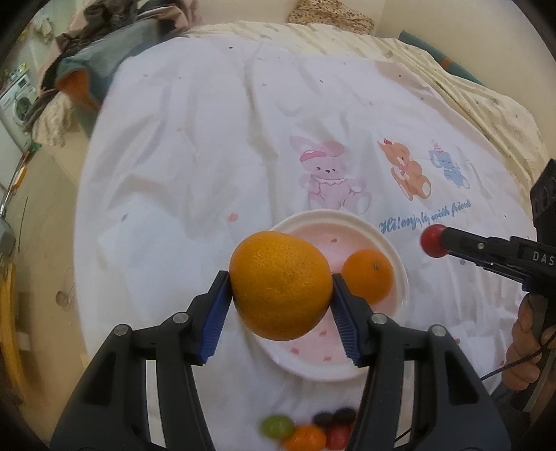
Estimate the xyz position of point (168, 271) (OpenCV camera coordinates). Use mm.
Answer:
(-118, 52, 202)

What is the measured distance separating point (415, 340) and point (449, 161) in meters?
0.504

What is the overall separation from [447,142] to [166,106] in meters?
0.661

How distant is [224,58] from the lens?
41.2 centimetres

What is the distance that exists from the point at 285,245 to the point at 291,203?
0.575ft

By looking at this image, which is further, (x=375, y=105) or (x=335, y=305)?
(x=375, y=105)

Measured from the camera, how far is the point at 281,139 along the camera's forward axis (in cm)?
32.5

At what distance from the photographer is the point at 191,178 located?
264 mm

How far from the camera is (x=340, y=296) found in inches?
3.79

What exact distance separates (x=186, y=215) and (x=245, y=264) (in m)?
0.177

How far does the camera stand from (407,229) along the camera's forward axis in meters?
0.272

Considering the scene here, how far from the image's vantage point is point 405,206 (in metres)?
0.291

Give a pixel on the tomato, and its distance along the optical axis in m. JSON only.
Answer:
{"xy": [434, 240], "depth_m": 0.148}

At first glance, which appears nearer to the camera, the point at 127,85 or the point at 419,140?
the point at 127,85

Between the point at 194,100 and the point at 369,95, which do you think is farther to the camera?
the point at 369,95

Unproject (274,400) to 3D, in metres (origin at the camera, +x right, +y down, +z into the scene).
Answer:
(-0.005, 0.183, 0.163)

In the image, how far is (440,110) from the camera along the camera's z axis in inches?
19.46

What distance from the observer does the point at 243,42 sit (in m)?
0.469
